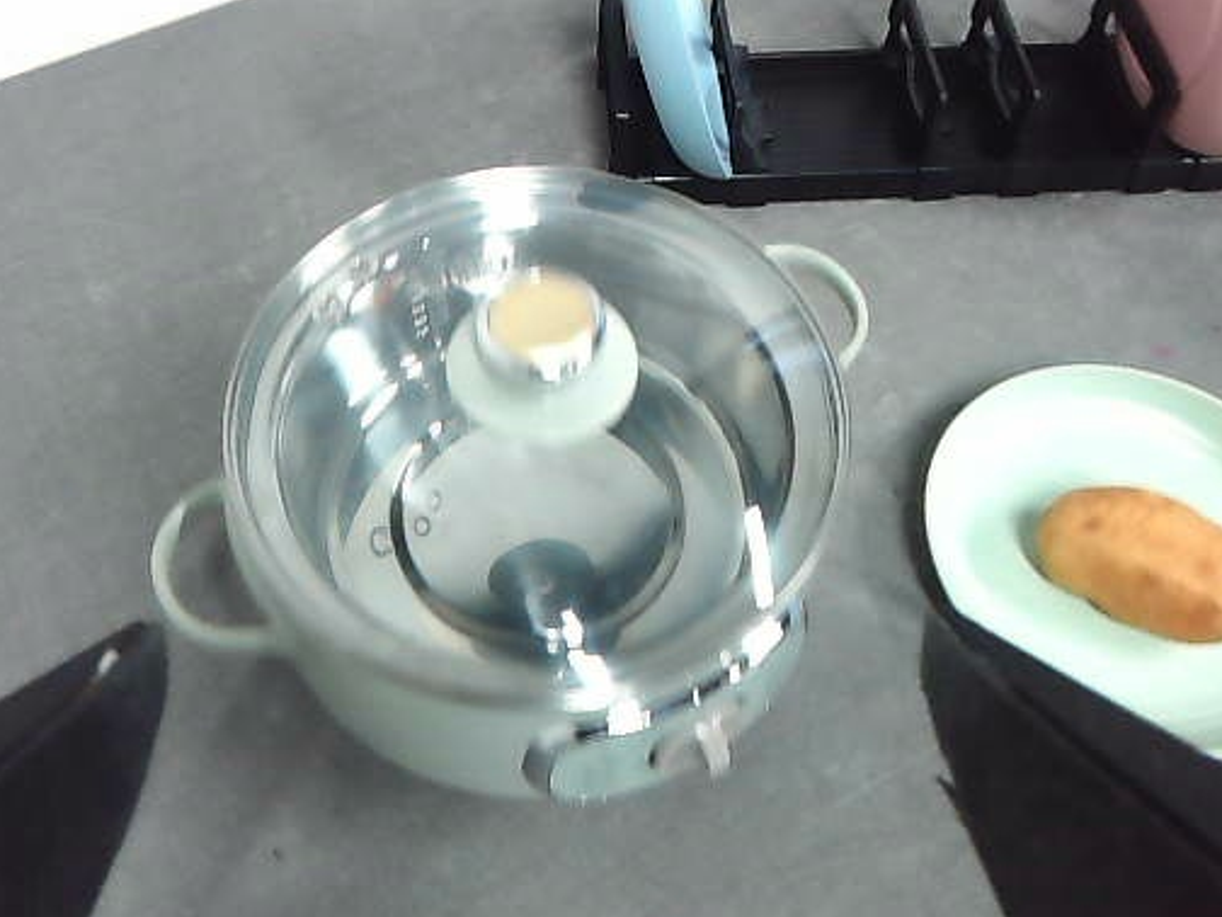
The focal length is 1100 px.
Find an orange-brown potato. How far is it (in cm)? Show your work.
Pixel: (1150, 564)
Edge pixels: (1126, 625), (1174, 498)
Span in the image = sqrt((1174 - 1126)^2 + (625 - 498)^2) = 136 px
True span ≈ 6.2 cm
Depth = focal length * true span / span in the image = 1100 * 6.2 / 136 = 50.1 cm
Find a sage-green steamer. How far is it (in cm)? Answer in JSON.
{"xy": [374, 716], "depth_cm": 42.0}
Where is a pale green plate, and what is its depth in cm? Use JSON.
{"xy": [1014, 466], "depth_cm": 57.7}
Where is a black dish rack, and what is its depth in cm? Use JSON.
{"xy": [895, 127], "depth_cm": 70.8}
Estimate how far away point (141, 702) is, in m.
0.114
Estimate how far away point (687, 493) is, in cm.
52.9
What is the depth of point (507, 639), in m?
0.492
